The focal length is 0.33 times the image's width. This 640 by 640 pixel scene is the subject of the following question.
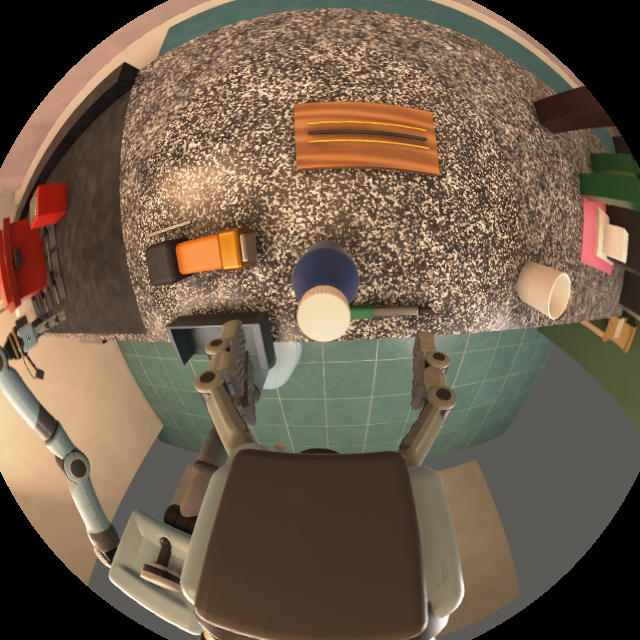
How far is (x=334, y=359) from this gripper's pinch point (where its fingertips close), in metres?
1.367

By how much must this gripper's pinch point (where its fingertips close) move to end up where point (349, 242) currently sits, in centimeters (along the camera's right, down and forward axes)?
(3.8, -13.6, 16.6)

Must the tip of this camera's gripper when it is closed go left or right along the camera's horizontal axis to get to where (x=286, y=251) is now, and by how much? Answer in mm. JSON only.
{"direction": "left", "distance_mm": 60}

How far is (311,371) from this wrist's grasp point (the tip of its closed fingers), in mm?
1439

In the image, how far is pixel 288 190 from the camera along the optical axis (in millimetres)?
279

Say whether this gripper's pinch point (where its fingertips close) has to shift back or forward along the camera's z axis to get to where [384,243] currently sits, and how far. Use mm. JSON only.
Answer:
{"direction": "forward", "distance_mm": 164}

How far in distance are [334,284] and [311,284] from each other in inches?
0.67

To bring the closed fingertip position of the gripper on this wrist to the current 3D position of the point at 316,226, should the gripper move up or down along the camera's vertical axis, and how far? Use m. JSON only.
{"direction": "up", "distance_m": 0.159}

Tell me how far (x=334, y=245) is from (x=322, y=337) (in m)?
0.138

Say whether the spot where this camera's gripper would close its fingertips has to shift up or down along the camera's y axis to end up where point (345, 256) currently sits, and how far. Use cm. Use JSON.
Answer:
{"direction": "up", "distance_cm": 7.5}

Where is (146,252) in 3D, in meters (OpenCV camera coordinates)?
(-0.280, -0.109, 0.252)

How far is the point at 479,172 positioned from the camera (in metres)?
0.236

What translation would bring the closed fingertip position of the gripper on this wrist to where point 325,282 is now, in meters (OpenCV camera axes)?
(-0.003, -0.044, 0.005)

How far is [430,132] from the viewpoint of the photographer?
20.8 centimetres

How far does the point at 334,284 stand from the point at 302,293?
29 millimetres

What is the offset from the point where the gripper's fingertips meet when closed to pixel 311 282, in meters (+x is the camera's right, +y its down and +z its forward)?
(-0.013, -0.045, 0.012)

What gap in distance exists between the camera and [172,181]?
0.263 meters

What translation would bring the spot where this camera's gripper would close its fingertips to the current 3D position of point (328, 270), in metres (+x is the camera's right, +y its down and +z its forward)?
(0.000, -0.056, 0.017)

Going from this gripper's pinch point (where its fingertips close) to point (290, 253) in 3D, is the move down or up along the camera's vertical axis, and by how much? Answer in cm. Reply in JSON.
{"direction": "up", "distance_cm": 12.2}

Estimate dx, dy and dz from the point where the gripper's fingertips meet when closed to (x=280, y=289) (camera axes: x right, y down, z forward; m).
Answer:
(-0.072, -0.068, 0.202)
